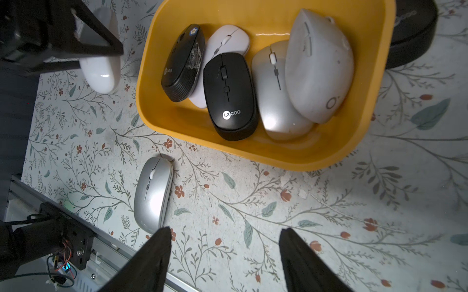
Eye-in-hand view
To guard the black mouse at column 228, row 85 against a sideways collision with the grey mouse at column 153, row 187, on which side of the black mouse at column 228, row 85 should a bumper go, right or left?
left

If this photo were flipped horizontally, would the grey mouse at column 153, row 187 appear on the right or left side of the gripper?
right

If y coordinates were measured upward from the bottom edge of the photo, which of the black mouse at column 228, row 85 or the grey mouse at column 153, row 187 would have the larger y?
the black mouse

